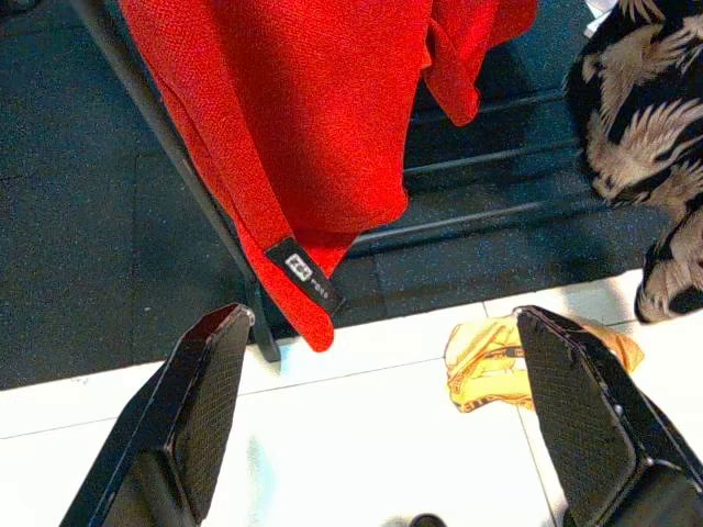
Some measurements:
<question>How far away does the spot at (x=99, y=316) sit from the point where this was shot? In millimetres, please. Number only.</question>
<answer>749</answer>
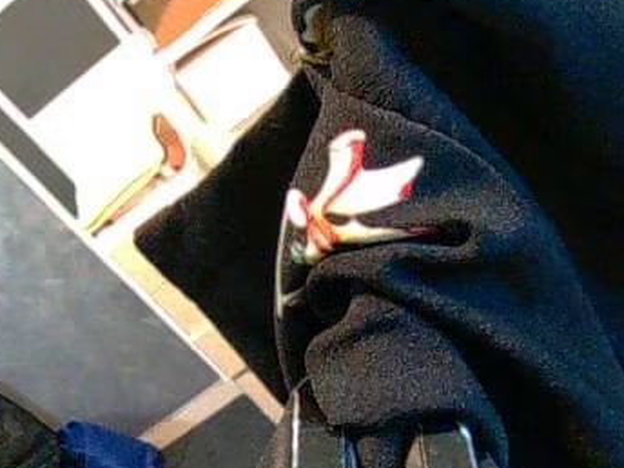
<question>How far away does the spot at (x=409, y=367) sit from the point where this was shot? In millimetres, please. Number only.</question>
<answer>84</answer>
